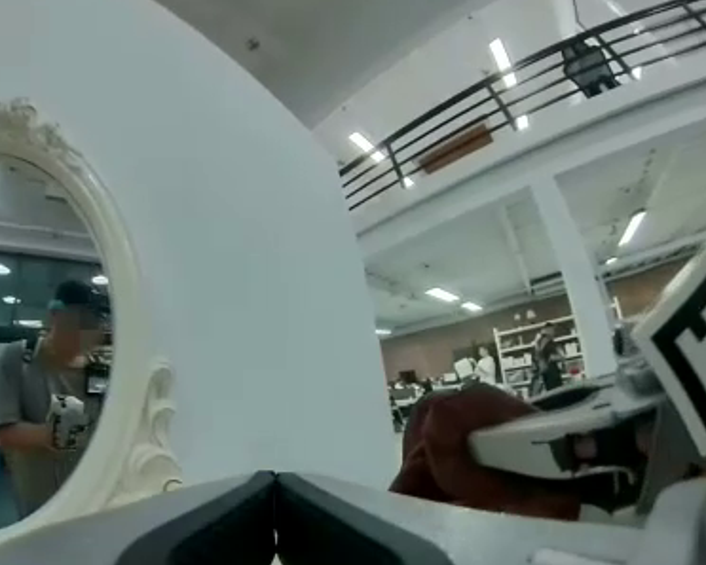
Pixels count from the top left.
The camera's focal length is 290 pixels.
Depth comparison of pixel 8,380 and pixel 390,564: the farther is pixel 8,380.
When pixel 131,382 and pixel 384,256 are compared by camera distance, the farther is pixel 384,256.
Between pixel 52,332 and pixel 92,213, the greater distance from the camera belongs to pixel 92,213.
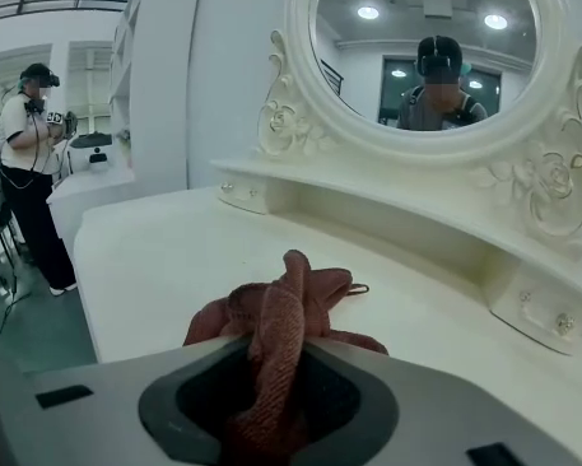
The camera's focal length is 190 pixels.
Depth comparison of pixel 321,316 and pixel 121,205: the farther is pixel 121,205.
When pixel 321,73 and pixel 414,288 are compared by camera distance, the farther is pixel 321,73.
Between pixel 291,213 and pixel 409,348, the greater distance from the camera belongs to pixel 291,213.
